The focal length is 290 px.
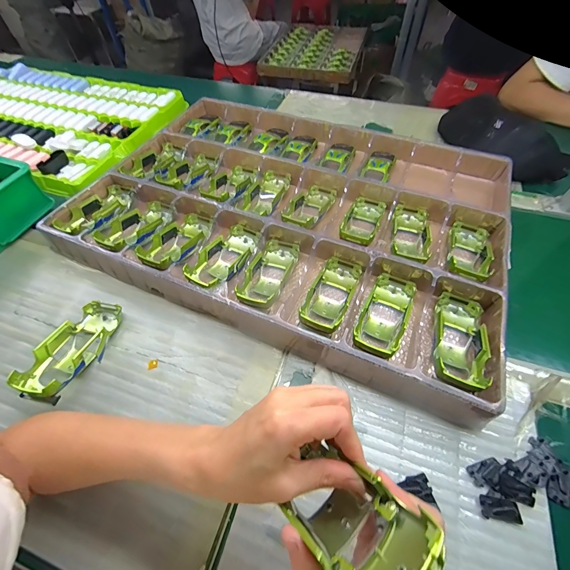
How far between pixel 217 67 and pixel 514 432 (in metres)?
2.104

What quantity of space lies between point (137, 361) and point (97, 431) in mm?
136

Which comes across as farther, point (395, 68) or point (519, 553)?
point (395, 68)

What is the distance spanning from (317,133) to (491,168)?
335mm

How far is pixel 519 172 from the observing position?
20.76 inches

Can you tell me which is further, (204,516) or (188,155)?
(188,155)

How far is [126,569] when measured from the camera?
0.263 metres

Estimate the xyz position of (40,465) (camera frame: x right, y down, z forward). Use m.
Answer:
(-0.190, 0.140, 0.225)

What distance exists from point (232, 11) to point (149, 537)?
2047 millimetres

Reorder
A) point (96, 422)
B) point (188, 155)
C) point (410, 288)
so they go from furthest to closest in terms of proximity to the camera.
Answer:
point (188, 155)
point (410, 288)
point (96, 422)

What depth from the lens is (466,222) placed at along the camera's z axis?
1.499ft

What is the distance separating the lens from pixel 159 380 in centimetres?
35.0

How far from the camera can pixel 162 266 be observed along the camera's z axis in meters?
0.393

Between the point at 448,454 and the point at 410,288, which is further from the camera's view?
the point at 410,288

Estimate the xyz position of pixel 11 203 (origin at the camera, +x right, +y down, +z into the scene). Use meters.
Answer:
(-0.435, -0.129, 0.459)

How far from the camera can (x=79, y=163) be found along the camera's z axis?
0.596 m

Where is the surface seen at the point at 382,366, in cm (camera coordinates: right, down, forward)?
(10.2, 8.5, 30.3)

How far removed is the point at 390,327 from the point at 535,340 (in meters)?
0.337

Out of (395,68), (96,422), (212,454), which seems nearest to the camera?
(212,454)

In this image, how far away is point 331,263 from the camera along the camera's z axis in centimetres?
42.5

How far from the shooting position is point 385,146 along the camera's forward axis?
55.7 cm

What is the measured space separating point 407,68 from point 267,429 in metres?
2.320

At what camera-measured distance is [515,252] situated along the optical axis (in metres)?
0.603
